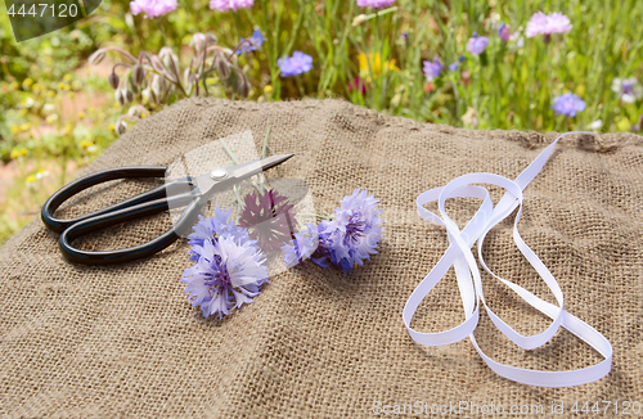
The scissors is how far from the camera? 46.1cm
Range to the black scissor handle seen at [127, 216]? 45.9cm
Give an estimate of the distance between the black scissor handle seen at [127, 216] and the spot at [127, 179]. 4.7cm
Tell me how far into the scene the white ribbon sits, measured from the camera. 41.5cm
Kindly provide the distance between the white ribbon seen at [475, 282] and the scissor blade seen at [239, 172]. 16.5cm
What distance separates the scissor blade seen at [239, 172] from the camera? 47.0cm
Judging from the image, how far is the spot at [634, 242] from the scissors seen at [144, 206]? 30.4cm
